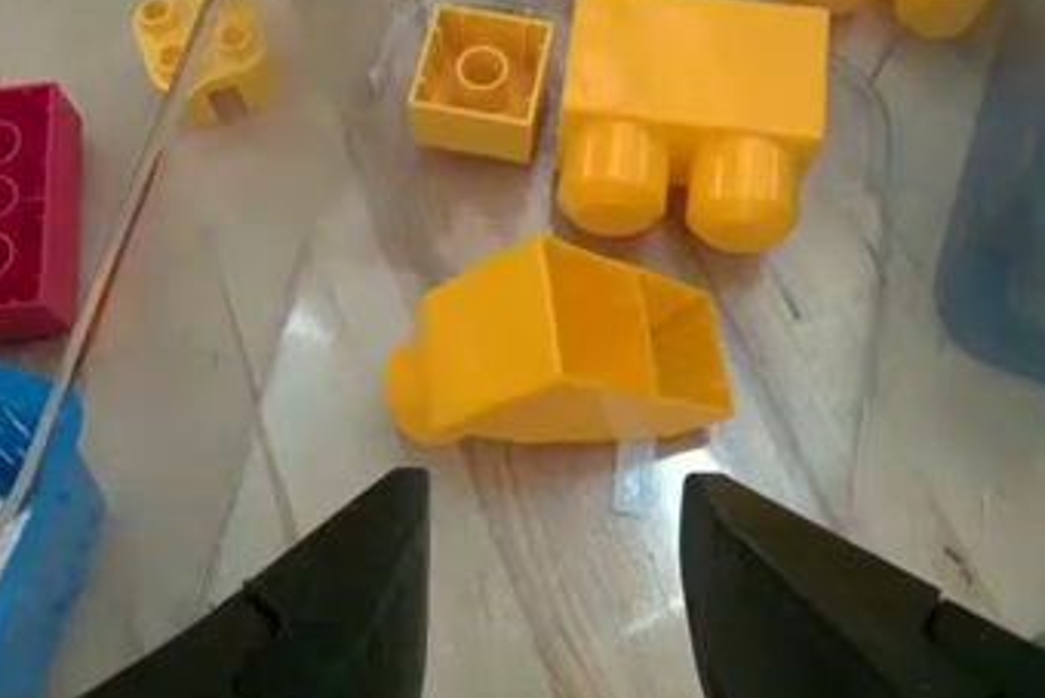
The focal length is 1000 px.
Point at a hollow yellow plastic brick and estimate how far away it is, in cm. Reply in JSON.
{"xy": [570, 352], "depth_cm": 19.8}
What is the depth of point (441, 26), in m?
0.26
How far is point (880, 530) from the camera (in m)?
0.24
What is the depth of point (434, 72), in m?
0.26
